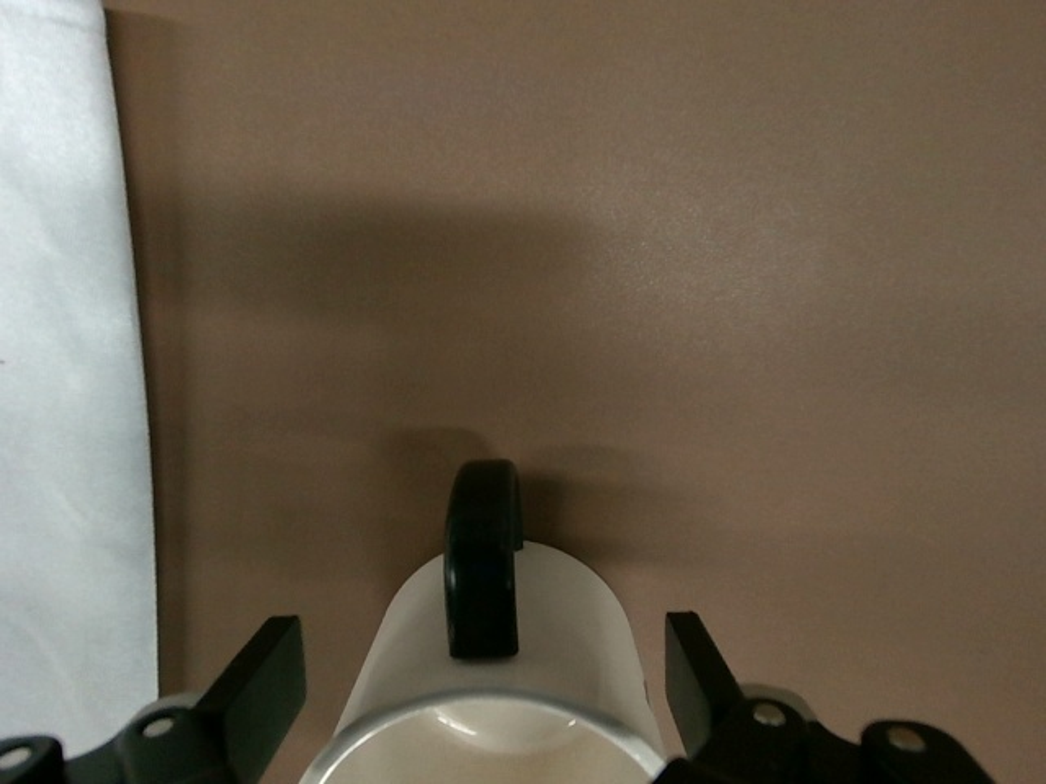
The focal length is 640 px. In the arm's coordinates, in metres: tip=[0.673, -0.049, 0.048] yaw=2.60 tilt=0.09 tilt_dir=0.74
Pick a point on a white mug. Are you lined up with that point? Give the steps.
White mug: at (491, 670)
Where the gripper would land: (484, 624)
Offset right in the image ~ 0.003 m
Offset up in the image ~ 0.003 m
Image right, in the arm's axes = (cos(yaw), sin(yaw)) = (cos(2.60), sin(2.60)) = (-0.857, 0.516)
Image up, in the arm's axes = (-sin(yaw), cos(yaw)) = (-0.516, -0.857)
Move = offset right * image right + offset up * image up = 0.003 * (-0.857, 0.516) + 0.003 * (-0.516, -0.857) = (-0.004, -0.001) m
Target = tip + move = (0.673, -0.049) + (-0.004, -0.001) = (0.669, -0.050) m
Distance to move = sqrt((-0.004)**2 + (-0.001)**2) = 0.004 m
Lined up (within 0.02 m)? 0.004 < 0.02, so yes
